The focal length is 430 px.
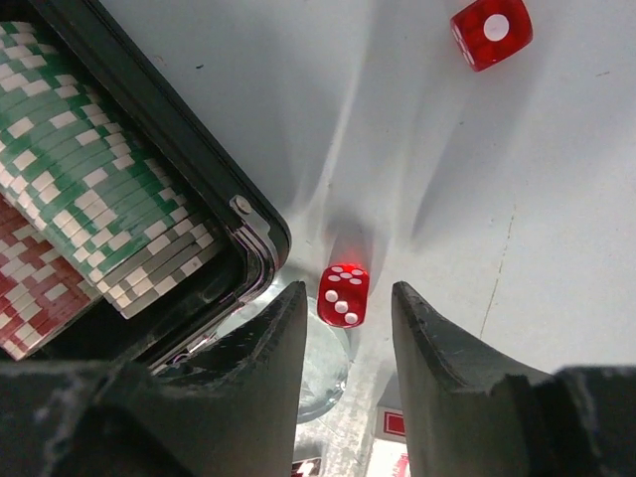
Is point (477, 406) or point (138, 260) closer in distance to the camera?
point (477, 406)

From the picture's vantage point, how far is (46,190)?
0.12 meters

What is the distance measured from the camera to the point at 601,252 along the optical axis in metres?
0.14

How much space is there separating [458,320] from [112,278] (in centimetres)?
12.1

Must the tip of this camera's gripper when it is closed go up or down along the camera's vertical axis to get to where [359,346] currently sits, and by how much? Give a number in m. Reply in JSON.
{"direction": "down", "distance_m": 0.026}

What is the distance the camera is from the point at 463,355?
0.08m

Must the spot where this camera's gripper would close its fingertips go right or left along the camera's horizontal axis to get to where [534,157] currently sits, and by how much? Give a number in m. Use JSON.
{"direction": "right", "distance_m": 0.062}

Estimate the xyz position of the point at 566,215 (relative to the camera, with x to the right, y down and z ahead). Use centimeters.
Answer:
(8.7, -0.8, 14.3)

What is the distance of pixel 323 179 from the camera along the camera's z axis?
154 millimetres

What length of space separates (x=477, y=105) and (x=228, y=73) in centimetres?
8.4

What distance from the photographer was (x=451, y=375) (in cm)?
6.9

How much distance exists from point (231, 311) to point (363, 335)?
63 mm

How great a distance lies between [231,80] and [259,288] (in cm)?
7.2

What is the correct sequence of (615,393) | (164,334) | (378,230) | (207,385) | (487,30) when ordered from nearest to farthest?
(615,393) < (207,385) < (487,30) < (164,334) < (378,230)

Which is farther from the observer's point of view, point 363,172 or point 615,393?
point 363,172

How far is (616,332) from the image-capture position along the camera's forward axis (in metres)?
0.15

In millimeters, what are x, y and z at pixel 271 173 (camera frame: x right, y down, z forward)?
(-16, -23, 156)

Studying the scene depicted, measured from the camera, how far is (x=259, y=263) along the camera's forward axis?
0.411ft

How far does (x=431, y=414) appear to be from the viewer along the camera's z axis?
0.07m

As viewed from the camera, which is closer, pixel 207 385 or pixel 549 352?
pixel 207 385

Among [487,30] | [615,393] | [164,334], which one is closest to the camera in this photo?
[615,393]

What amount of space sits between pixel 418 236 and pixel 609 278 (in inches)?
2.82

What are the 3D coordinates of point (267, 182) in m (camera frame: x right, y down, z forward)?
(-0.018, -0.020, 0.157)

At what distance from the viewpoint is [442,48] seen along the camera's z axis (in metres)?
0.13

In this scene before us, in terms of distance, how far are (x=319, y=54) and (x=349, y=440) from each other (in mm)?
164

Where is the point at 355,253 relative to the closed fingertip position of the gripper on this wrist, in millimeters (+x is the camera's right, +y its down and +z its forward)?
(4, -12, 13)

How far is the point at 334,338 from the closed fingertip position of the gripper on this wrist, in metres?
0.03
